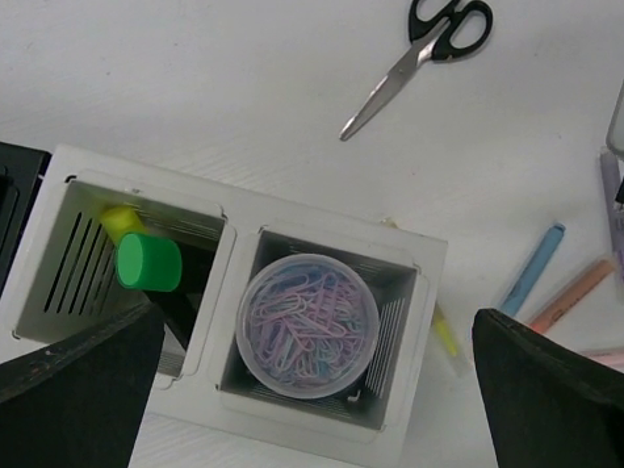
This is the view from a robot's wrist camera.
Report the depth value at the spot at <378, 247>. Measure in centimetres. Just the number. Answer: 23.4
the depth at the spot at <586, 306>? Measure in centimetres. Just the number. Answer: 35.9
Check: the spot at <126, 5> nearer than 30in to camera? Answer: Yes.
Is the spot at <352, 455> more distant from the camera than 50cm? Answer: No.
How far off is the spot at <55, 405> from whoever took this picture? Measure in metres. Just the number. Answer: 0.094
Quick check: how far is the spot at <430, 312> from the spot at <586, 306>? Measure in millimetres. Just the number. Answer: 196
